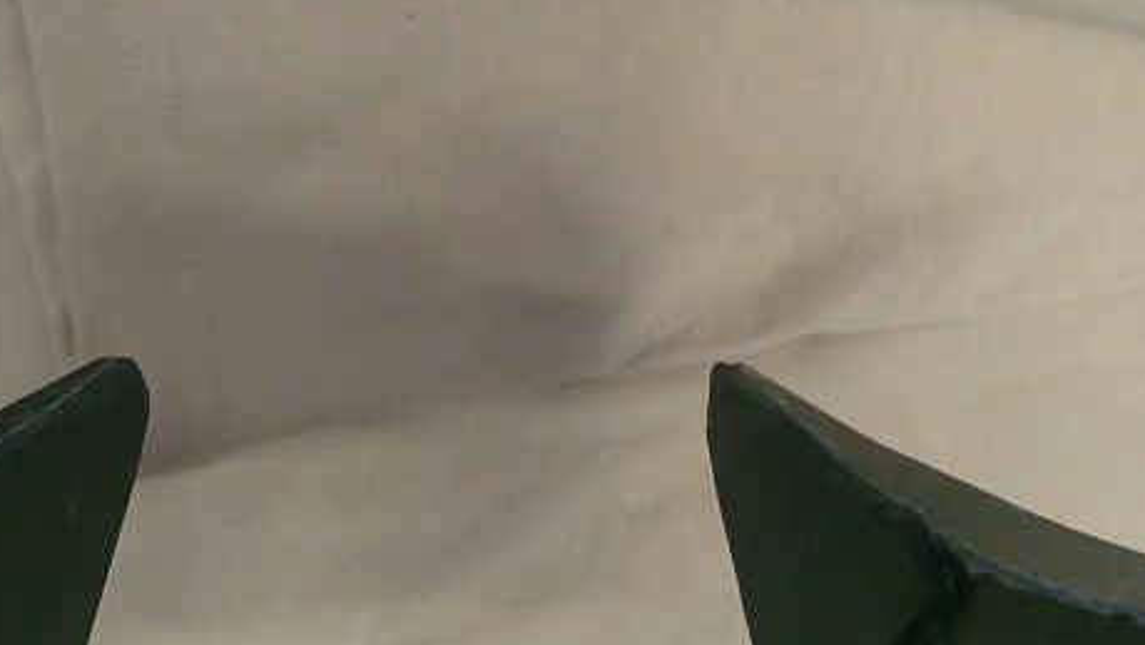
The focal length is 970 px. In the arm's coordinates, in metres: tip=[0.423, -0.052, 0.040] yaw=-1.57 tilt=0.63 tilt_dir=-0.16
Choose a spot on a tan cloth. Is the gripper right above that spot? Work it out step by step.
Tan cloth: pixel (429, 88)
Spot straight below the gripper: (410, 322)
Gap right in the image ≈ 0.003 m
Gap up in the image ≈ 0.042 m
Image right, in the arm's axes = (cos(yaw), sin(yaw)) = (cos(-1.57), sin(-1.57)) = (0.001, -1.000)
Image up, in the arm's axes = (-sin(yaw), cos(yaw)) = (1.000, 0.001)
Move = gap right × image right + gap up × image up = 0.003 × (0.001, -1.000) + 0.042 × (1.000, 0.001) = (0.042, -0.003) m
New position = tip + move = (0.423, -0.052) + (0.042, -0.003) = (0.465, -0.055) m
Length of the move = √(0.042² + (-0.003)²) = 0.042 m
Lined up (within 0.02 m)? 0.042 ≥ 0.02, so no
